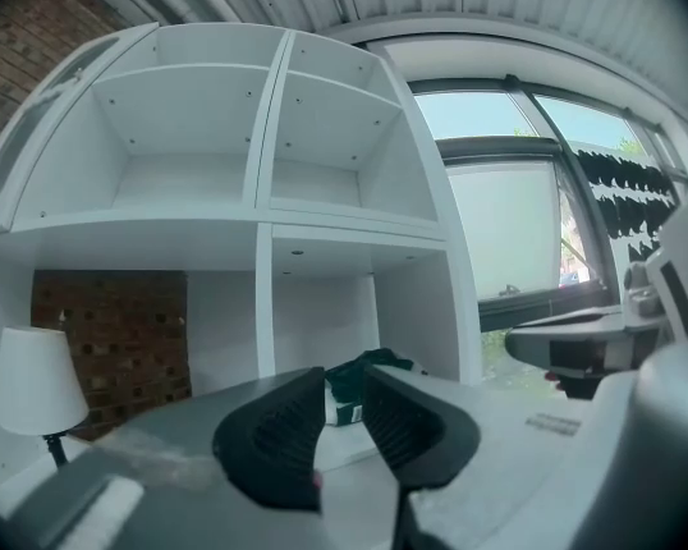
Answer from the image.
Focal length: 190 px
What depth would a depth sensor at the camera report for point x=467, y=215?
Approx. 35.5 inches

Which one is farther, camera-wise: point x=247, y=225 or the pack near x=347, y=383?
The pack near x=347, y=383

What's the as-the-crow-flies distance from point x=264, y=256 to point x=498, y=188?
Approx. 48.3 inches

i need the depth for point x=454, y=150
Approx. 30.9 inches

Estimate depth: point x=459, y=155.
Approx. 31.4 inches

